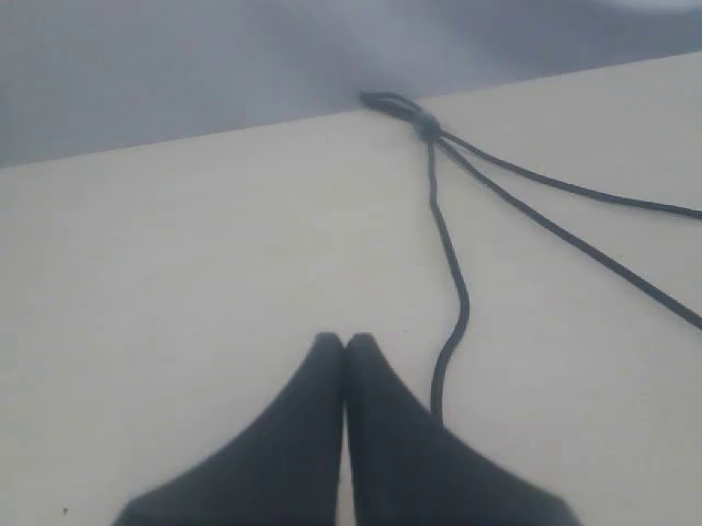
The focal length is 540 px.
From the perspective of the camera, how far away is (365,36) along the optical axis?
64.5 centimetres

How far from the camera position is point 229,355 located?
364mm

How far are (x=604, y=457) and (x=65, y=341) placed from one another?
353 mm

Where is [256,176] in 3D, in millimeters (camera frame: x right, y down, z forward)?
(-98, -65, 569)

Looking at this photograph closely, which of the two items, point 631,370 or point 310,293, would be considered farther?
point 310,293

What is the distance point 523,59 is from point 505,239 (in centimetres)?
35.9

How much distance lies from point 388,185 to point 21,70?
424 millimetres

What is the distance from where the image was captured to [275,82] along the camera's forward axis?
0.66 metres

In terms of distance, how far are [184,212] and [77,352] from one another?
0.18 meters

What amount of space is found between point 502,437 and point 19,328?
34.6 cm

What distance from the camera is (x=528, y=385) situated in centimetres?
32.3

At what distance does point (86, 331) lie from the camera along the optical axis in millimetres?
395

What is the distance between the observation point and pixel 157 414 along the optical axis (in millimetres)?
329

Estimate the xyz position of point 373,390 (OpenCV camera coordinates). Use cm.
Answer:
(0.4, 2.5, 9.0)

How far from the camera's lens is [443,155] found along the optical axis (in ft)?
1.89

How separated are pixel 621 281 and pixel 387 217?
19.4 centimetres

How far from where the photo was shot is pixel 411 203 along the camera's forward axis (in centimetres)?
50.4

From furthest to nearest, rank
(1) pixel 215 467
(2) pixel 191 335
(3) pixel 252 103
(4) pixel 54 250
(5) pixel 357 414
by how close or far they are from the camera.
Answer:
1. (3) pixel 252 103
2. (4) pixel 54 250
3. (2) pixel 191 335
4. (5) pixel 357 414
5. (1) pixel 215 467

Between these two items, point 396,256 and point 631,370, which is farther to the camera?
point 396,256

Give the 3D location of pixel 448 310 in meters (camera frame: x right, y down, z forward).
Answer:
(0.070, 0.051, 0.383)

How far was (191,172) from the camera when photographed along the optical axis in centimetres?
58.9

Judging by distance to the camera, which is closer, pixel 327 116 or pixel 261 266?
pixel 261 266

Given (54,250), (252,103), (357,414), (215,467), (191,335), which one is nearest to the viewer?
(215,467)
